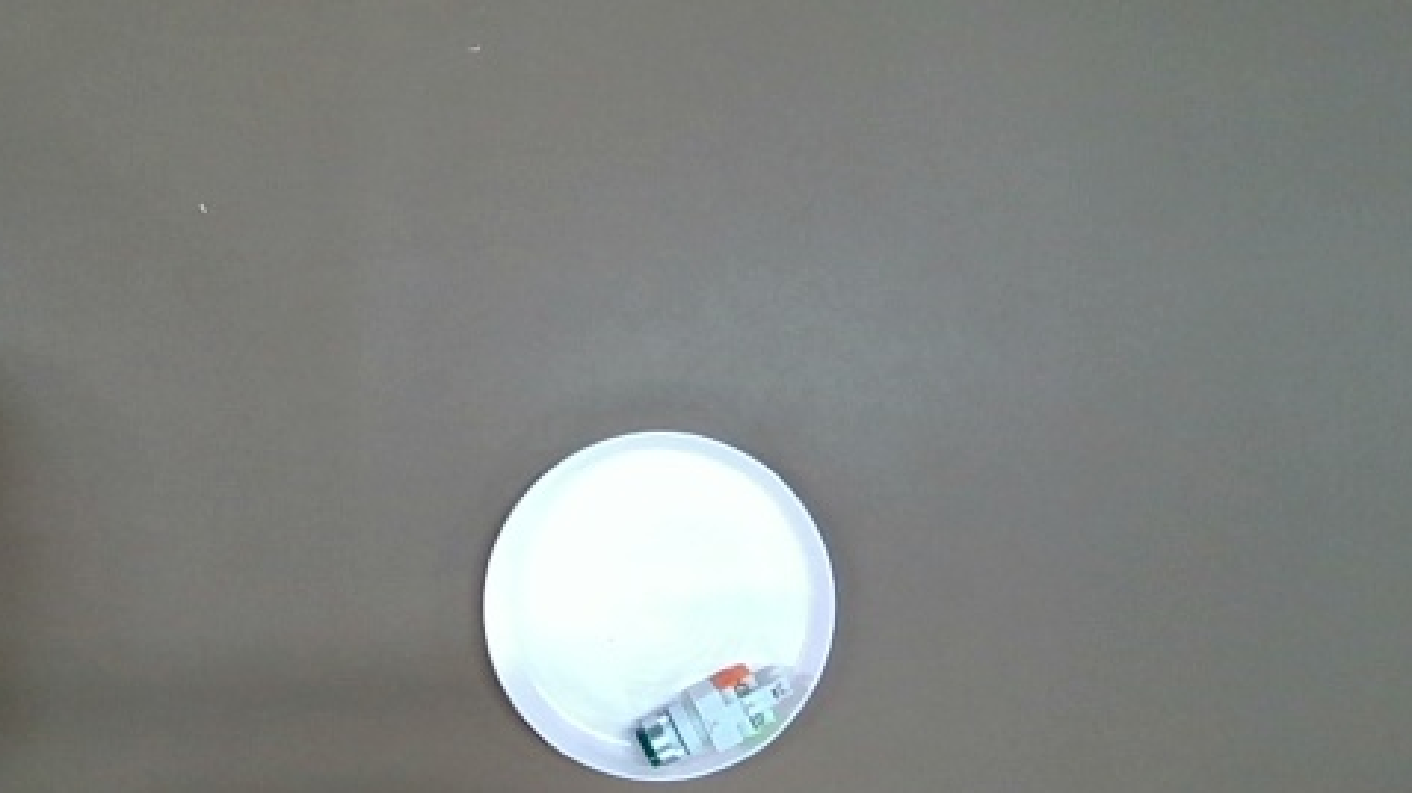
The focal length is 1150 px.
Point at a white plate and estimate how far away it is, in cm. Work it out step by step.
Location: (655, 560)
Opposite edges: (483, 606), (833, 606)
Size in the image = 833 - 483 = 350 px
True size ≈ 18.6 cm
Distance = focal length × true size / size in the image = 1150 × 18.6 / 350 = 61.1 cm
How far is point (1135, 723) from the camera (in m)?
0.622
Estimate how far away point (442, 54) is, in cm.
60.7
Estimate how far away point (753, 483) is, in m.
0.608
